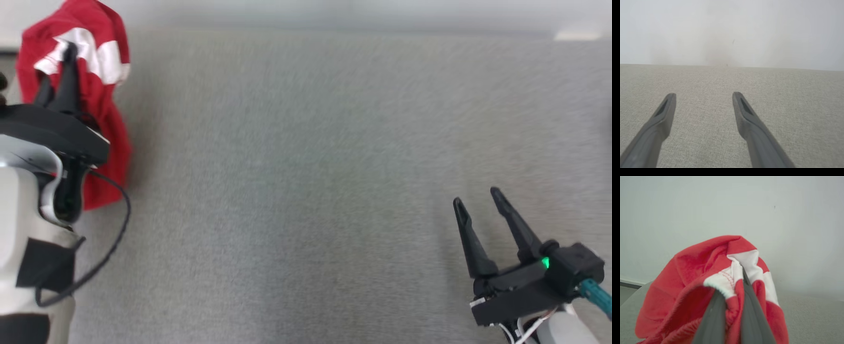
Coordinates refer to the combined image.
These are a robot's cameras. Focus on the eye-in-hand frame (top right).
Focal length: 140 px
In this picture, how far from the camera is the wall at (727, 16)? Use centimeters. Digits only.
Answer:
47.6
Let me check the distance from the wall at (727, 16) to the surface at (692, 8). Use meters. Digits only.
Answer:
0.135
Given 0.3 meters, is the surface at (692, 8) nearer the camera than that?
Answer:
no
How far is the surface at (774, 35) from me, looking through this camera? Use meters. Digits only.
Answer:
0.476
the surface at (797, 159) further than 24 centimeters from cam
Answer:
no
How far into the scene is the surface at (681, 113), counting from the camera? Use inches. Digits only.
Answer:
8.6
